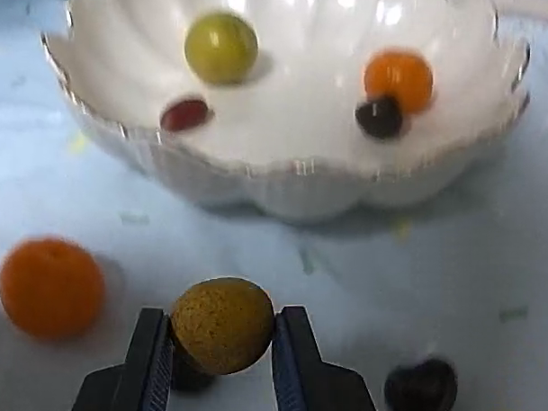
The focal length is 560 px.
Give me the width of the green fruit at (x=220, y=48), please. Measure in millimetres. 47 millimetres
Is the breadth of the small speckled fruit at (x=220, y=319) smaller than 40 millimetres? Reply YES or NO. YES
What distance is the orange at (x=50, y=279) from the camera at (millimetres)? 214 millimetres
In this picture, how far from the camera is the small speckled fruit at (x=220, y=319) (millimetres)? 113 millimetres
